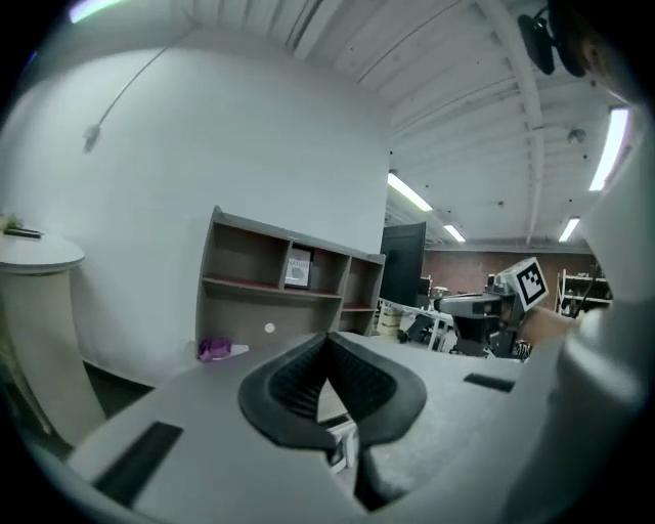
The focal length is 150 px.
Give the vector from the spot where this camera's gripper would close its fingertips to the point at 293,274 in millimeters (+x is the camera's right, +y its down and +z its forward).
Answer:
(-163, 20, 621)

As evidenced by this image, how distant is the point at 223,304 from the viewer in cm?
61.4

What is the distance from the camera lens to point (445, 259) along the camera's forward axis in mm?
4122

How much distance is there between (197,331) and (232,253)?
35.1 centimetres

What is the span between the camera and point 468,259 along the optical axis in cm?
360.3

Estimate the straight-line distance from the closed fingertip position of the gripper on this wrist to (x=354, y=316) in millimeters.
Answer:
921

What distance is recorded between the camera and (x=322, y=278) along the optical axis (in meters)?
0.83

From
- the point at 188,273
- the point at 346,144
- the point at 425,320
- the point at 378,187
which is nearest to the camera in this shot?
the point at 188,273

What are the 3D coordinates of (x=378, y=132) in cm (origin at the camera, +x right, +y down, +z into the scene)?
(44.6, -107.7, 105.3)

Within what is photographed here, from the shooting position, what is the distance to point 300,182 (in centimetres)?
76.9

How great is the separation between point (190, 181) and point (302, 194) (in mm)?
549

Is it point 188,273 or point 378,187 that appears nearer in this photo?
point 188,273

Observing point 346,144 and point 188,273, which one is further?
point 346,144

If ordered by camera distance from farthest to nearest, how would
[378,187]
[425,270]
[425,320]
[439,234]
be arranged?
[425,270]
[439,234]
[425,320]
[378,187]

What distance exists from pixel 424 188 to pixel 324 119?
101.78 inches

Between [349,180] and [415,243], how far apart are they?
2.490 ft

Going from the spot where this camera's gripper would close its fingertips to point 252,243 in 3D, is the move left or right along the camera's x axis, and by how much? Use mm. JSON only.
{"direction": "left", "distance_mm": 338}

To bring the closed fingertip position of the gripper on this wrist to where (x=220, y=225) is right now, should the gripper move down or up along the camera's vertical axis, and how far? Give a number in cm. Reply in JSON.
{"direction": "up", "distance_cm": 19.2}

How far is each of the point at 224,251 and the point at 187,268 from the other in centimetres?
19.1

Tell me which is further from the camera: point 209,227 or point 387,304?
point 387,304

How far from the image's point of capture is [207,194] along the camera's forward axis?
566 millimetres

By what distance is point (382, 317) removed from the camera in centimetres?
313.5

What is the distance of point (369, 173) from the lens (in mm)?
997

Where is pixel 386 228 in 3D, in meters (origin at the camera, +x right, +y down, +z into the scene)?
(0.611, -0.311, 1.477)

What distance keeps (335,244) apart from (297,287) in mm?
318

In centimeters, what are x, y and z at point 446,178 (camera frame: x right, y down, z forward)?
(201.1, -134.8, 200.4)

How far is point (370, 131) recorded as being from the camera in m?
1.01
